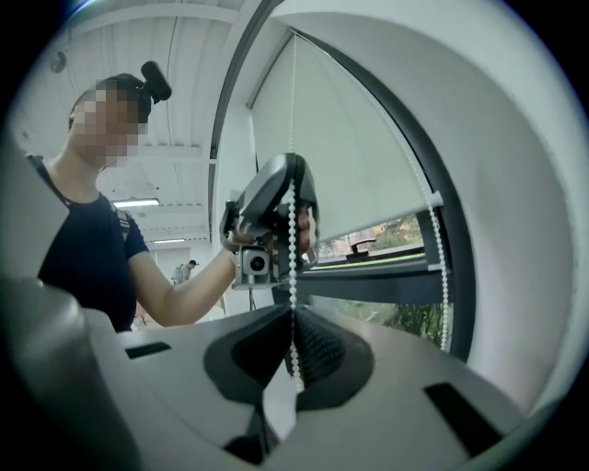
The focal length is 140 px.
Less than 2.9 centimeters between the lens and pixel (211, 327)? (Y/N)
N
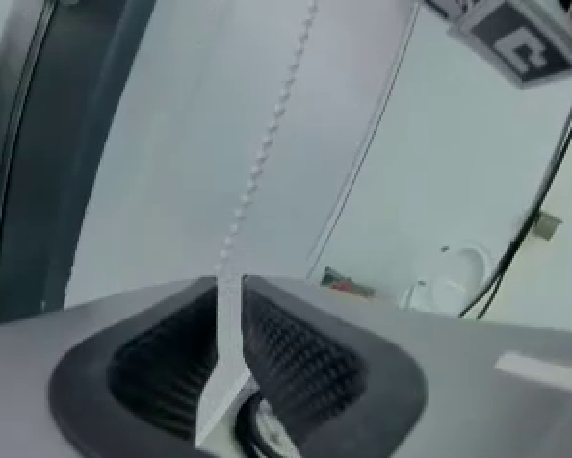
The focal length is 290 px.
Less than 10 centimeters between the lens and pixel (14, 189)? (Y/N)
N
